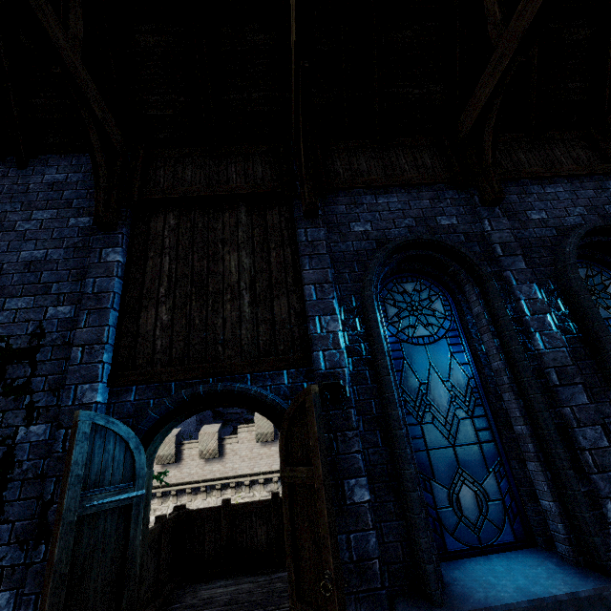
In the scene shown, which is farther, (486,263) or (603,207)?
(603,207)

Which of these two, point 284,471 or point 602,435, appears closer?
point 284,471

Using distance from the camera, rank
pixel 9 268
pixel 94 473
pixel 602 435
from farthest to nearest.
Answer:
pixel 9 268 > pixel 602 435 > pixel 94 473

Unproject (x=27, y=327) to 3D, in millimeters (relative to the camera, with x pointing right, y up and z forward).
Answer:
(-3621, -292, 3975)

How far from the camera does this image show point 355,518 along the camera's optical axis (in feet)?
10.5

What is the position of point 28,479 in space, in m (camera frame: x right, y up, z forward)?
(-2.99, -1.88, 3.30)

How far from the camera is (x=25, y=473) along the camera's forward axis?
332cm

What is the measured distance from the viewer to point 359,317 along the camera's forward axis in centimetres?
422

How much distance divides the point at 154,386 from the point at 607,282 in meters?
7.18

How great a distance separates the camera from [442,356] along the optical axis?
4.45 m

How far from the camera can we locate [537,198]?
525 cm

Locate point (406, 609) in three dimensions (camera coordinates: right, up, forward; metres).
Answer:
(0.93, -2.80, 2.81)

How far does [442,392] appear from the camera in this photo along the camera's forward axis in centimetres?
424

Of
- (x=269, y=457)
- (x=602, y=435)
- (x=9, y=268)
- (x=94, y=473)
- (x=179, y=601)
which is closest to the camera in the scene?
(x=94, y=473)

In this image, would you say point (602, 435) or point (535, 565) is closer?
point (535, 565)

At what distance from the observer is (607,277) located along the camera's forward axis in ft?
16.8

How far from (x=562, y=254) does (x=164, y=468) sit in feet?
82.1

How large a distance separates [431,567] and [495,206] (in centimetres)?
502

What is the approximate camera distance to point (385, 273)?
191 inches

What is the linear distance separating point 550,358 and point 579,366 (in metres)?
0.43

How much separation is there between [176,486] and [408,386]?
75.3ft

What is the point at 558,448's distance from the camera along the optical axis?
3.38 metres

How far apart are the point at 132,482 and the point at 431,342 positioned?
13.7ft
